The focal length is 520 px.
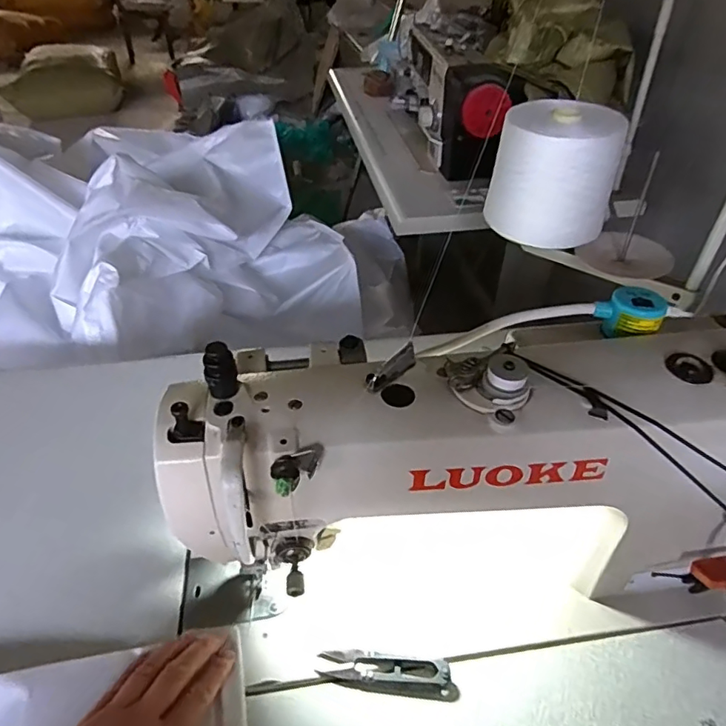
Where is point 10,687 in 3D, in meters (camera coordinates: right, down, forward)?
(-0.259, 0.238, 0.385)

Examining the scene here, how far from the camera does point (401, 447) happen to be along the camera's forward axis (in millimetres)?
310

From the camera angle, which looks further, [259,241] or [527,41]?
[259,241]

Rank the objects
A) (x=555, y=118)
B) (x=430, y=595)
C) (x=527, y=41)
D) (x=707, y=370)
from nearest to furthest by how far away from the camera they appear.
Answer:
1. (x=707, y=370)
2. (x=430, y=595)
3. (x=555, y=118)
4. (x=527, y=41)

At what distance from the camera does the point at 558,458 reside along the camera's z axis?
32.9 cm

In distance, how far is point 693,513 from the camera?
0.398 m

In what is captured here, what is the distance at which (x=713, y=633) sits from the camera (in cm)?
44.1

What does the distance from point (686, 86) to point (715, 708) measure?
3.615ft

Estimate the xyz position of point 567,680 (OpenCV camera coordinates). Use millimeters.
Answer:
(160, 248, 411)

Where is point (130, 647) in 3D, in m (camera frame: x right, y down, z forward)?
(-0.187, 0.229, 0.422)

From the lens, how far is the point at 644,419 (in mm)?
326

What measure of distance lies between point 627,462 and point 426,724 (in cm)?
24.4

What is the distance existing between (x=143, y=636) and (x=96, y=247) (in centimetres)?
68.8

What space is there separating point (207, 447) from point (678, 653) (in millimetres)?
417

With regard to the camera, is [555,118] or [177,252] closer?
[555,118]

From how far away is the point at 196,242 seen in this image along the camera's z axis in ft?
3.556

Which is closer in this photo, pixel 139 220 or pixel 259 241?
pixel 139 220

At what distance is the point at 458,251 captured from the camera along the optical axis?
219.7cm

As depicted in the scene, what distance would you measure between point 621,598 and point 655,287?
447mm

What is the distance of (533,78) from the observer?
103.9 centimetres

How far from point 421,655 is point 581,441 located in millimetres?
222

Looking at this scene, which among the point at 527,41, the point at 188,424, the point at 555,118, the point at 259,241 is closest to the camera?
the point at 188,424

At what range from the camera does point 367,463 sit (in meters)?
0.315
